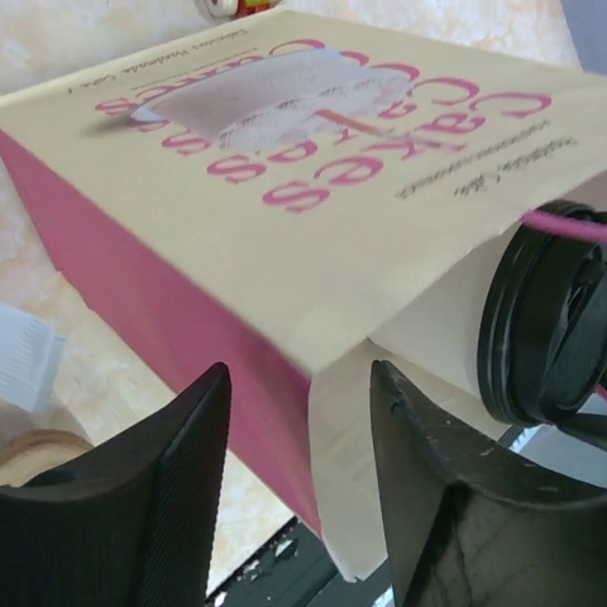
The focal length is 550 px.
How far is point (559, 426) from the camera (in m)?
0.211
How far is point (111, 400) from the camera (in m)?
0.371
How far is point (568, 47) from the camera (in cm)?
63.4
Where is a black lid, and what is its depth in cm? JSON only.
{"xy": [557, 291], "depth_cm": 18.4}
